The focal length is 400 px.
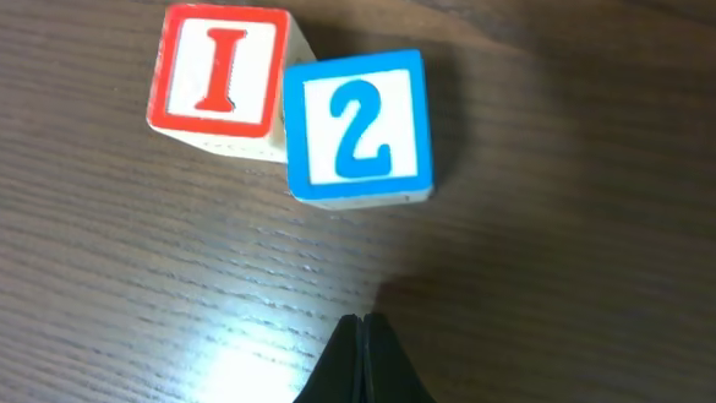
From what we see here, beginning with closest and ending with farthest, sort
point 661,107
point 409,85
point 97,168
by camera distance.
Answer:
point 409,85, point 661,107, point 97,168

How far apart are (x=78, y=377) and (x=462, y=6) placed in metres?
0.157

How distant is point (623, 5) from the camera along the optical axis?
106mm

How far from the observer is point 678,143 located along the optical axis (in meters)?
0.101

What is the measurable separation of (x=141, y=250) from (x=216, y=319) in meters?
0.031

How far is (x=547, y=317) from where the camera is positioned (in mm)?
102

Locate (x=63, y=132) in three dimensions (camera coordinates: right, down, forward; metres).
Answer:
(-0.094, -0.022, 0.126)

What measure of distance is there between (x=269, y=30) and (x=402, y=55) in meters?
0.029

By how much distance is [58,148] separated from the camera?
125 mm

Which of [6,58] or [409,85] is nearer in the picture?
[409,85]

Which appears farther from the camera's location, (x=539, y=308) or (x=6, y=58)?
(x=6, y=58)

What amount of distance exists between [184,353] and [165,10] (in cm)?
10.5

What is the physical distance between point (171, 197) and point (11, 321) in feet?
0.213

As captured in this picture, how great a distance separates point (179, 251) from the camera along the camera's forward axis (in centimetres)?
11.7

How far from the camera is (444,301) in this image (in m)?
0.106

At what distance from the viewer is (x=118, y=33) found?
0.126m

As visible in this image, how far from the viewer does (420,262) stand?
0.108 metres

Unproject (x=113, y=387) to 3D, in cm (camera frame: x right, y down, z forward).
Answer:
(-7.2, 5.5, 11.6)

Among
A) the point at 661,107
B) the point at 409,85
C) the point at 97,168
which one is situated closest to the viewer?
the point at 409,85

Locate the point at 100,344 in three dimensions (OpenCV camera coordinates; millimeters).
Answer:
(-77, 43, 118)

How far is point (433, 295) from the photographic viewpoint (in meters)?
0.106

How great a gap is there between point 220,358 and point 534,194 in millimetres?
98
